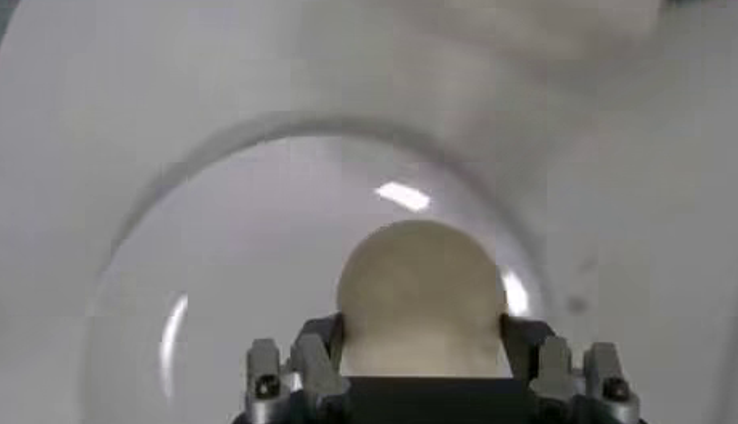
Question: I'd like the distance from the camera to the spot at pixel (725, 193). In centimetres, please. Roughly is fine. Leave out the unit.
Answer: 43

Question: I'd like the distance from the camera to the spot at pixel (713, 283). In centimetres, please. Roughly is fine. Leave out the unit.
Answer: 43

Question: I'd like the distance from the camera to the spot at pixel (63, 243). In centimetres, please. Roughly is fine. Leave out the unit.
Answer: 36

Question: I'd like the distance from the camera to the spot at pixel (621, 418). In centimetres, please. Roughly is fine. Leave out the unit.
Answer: 14

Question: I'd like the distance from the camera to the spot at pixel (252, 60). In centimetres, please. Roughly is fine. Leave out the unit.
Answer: 38

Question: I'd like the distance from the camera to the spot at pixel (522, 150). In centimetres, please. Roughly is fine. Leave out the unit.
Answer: 40

